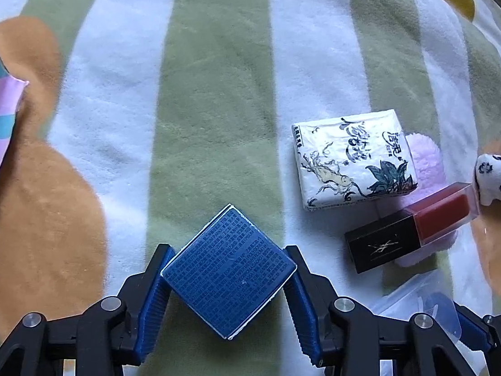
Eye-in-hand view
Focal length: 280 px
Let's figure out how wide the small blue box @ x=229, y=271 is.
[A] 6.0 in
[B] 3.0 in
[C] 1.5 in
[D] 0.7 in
C
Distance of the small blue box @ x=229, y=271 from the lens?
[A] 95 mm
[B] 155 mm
A
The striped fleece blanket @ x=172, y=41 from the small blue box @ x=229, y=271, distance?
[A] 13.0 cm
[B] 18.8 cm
A
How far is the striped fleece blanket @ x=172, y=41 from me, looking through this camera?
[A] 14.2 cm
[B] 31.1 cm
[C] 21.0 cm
A
